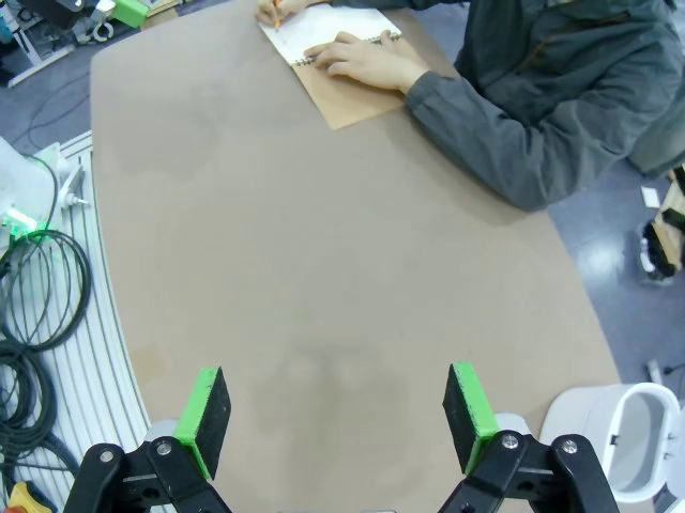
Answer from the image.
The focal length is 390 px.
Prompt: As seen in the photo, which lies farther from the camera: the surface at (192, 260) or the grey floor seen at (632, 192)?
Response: It's the grey floor seen at (632, 192).

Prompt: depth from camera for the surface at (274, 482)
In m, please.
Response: 0.389 m.

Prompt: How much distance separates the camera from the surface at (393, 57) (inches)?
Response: I'd estimate 19.9 in.

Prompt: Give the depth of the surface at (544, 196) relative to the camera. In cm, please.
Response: 43.9 cm from the camera.

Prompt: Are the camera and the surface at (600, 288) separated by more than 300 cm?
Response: No

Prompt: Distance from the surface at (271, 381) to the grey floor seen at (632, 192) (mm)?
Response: My estimate is 2039 mm.

